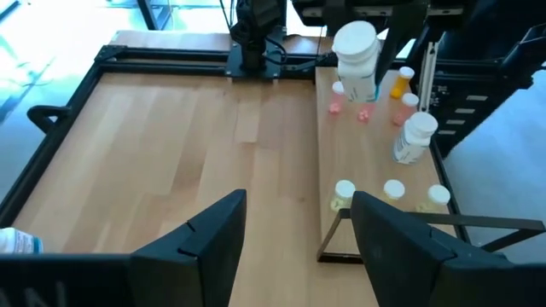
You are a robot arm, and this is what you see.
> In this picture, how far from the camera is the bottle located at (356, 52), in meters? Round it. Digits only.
0.26
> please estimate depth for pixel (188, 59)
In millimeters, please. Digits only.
663
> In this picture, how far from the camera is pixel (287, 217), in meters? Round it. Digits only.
0.47
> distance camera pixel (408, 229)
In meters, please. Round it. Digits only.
0.07
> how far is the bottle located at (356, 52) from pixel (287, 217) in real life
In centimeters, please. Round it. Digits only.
29
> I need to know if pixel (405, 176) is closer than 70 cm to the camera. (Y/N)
Y
